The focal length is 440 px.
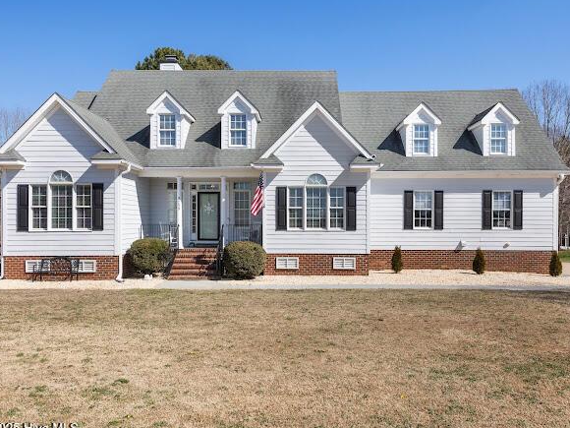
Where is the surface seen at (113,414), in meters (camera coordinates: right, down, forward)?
(-2.03, 2.38, 5.19)

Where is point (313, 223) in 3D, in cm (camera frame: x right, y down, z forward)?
(114, 40, 1797)

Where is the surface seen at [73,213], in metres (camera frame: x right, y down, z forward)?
(-8.08, -0.04, 16.78)

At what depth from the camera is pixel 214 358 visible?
23.9ft

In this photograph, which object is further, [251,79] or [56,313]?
[251,79]

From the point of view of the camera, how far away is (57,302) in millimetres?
12371

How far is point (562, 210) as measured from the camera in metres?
33.9

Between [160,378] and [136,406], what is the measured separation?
98 centimetres

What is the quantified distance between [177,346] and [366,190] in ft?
38.1

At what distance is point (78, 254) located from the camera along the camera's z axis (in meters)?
16.8

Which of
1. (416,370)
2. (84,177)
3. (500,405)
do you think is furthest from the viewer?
(84,177)

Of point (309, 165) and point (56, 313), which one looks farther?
point (309, 165)

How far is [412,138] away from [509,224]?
5742 millimetres

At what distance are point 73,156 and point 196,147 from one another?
5116 millimetres

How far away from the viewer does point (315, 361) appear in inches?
281

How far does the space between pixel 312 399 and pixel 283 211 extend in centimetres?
1252

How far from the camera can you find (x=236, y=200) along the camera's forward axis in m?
20.0

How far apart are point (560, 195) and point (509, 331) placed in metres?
30.4

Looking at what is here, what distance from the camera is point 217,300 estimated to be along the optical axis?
41.5ft

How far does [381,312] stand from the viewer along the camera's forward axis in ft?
35.9

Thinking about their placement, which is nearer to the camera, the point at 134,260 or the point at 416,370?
the point at 416,370

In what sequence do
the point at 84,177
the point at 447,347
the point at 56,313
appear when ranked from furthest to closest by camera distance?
the point at 84,177 → the point at 56,313 → the point at 447,347

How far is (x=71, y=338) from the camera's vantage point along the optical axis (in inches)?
336
